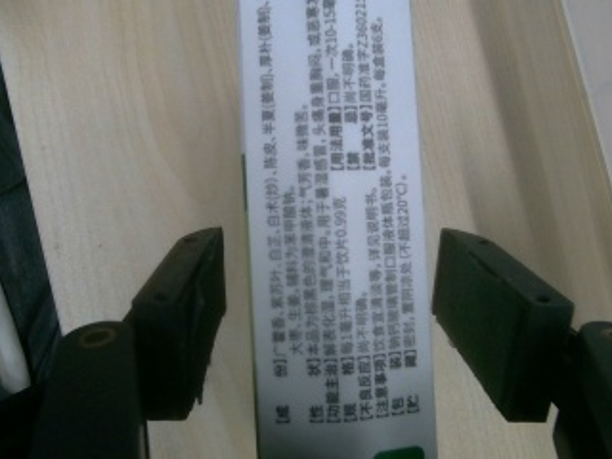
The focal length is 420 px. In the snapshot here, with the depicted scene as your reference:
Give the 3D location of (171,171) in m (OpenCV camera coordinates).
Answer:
(-0.050, -0.022, 0.152)

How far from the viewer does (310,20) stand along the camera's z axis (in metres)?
0.064

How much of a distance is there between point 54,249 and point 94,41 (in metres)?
0.078

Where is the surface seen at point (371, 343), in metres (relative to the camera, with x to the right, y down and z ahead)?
(0.010, 0.017, 0.064)

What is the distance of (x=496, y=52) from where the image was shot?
0.528 ft

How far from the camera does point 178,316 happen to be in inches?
2.64

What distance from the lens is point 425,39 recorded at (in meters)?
0.159

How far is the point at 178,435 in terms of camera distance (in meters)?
0.153

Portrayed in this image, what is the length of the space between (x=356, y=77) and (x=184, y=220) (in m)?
0.105

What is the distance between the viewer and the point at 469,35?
0.525 ft

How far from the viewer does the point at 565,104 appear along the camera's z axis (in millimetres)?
164

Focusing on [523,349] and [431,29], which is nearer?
[523,349]

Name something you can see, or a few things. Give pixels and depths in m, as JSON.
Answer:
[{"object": "small carton", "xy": [327, 220], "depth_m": 0.064}]

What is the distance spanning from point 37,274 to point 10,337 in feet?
0.124

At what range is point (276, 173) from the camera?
0.064 meters

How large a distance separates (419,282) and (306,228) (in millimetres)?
19
